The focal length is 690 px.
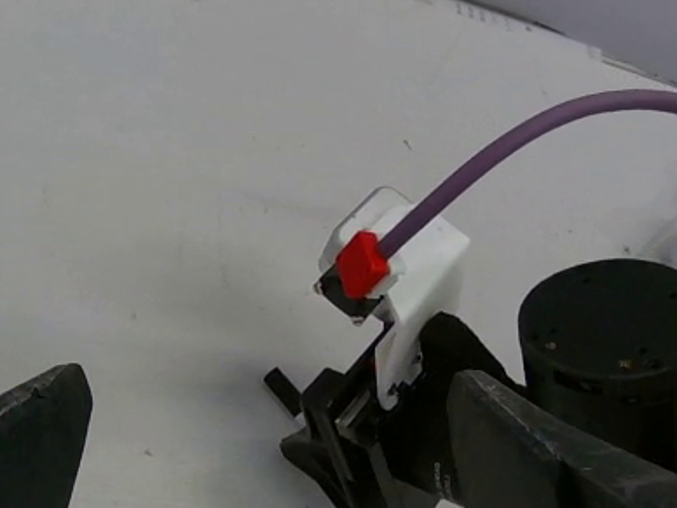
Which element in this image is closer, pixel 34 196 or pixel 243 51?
pixel 34 196

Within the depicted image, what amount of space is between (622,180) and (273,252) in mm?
344

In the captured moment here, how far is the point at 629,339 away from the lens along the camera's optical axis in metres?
0.203

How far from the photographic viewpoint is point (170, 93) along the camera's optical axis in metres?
0.482

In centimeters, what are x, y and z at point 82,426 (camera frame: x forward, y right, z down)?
(14.4, -5.6, 3.8)

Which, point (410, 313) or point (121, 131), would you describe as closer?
point (410, 313)

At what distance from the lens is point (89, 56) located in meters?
0.471

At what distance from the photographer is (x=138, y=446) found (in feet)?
1.178

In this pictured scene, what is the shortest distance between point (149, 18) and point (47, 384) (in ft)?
1.445

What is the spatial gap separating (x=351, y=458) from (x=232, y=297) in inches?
6.24

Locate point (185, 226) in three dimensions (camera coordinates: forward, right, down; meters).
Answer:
(0.435, -0.098, -0.018)

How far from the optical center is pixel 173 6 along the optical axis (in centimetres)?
52.3

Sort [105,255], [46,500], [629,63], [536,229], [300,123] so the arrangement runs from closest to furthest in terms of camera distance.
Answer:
1. [46,500]
2. [105,255]
3. [300,123]
4. [536,229]
5. [629,63]

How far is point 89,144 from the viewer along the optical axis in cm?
43.8

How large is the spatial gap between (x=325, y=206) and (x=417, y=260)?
0.225 meters

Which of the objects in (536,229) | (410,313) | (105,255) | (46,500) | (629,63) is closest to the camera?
(46,500)

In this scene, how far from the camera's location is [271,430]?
39.2cm

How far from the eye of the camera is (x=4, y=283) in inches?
14.70

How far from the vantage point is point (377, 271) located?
25.0 centimetres

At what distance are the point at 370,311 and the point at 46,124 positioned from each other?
0.282 m

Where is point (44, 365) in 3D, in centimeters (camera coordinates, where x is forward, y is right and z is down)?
(36.0, -16.1, 6.1)

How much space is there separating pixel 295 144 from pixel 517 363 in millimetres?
221

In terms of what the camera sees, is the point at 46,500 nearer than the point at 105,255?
Yes
